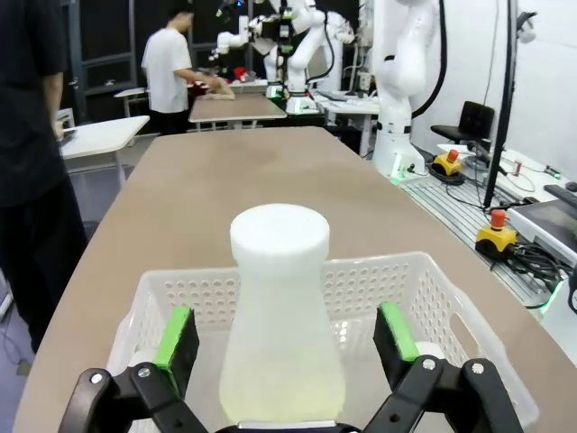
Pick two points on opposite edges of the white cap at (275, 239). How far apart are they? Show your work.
True span ≈ 4.6 cm
Edges: (231, 239), (328, 239)
Apparent span = 328 - 231 = 97 px
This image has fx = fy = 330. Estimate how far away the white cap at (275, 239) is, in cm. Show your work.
Distance = focal length · true span / apparent span = 330 · 4.6 / 97 = 15.6 cm
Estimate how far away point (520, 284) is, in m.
0.580
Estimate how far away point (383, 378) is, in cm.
26.3
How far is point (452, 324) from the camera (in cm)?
32.5
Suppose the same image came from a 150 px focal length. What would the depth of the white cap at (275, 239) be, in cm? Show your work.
Distance = focal length · true span / apparent span = 150 · 4.6 / 97 = 7.1 cm
